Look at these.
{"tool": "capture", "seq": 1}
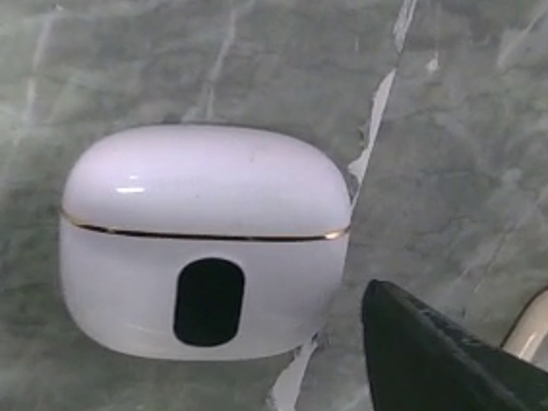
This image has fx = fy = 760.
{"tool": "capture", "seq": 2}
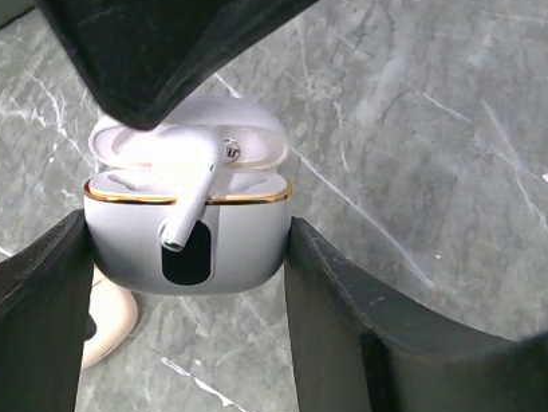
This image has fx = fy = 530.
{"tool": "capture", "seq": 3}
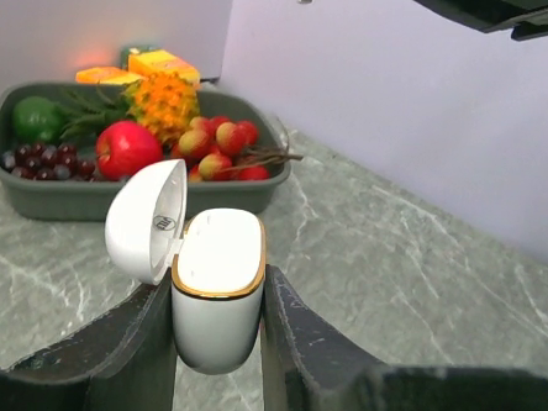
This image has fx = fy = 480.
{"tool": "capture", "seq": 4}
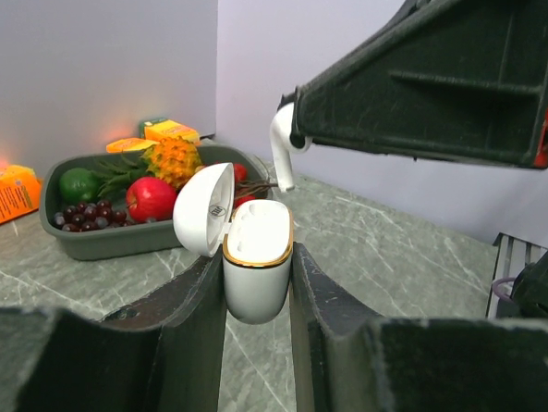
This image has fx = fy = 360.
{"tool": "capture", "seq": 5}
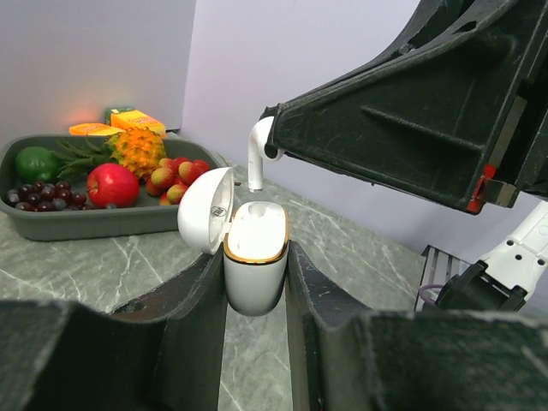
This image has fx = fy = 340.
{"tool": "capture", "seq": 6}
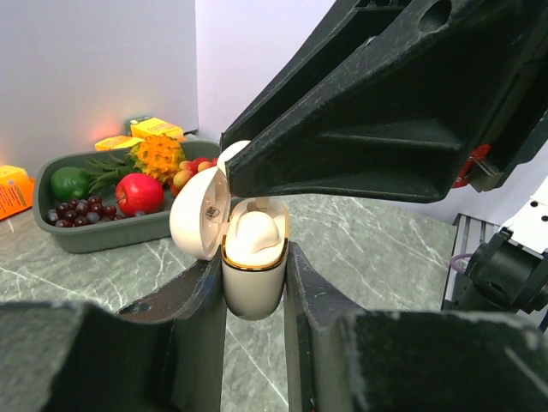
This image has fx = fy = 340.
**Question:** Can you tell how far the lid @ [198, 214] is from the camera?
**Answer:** 10.1 cm

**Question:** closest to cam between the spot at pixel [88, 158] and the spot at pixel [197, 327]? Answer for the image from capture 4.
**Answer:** The spot at pixel [197, 327]

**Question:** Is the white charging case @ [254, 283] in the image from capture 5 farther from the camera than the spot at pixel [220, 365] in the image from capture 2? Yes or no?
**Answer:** No

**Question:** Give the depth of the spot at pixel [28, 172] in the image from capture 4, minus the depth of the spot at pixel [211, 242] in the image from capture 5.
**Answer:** 47.7 cm

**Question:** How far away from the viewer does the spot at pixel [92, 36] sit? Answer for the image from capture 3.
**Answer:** 73.8 cm

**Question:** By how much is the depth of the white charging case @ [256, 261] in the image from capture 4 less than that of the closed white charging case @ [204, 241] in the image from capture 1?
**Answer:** 2.2 cm

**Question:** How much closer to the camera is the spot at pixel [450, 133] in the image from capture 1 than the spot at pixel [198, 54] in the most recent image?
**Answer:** 69.9 cm

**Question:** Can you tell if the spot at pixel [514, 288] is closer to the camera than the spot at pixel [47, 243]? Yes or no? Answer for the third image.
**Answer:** No

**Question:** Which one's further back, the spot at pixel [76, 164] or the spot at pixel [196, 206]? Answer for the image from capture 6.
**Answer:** The spot at pixel [76, 164]

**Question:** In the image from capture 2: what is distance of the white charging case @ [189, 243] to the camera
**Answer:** 12.8 cm

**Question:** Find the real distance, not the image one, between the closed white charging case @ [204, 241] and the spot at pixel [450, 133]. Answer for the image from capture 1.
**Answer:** 5.9 cm

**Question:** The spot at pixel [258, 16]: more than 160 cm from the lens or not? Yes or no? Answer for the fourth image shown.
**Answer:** No

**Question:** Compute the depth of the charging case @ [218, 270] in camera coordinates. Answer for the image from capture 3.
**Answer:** 11.5 cm

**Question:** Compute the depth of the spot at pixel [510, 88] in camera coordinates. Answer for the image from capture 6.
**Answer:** 9.8 cm

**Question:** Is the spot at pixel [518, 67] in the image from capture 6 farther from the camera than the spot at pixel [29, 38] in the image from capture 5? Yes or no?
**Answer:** No

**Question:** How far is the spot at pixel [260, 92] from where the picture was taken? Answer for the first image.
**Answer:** 14.7 cm

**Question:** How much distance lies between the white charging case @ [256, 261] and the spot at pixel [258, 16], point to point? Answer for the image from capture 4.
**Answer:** 79.2 cm

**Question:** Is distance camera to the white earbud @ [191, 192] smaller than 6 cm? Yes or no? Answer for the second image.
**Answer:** No

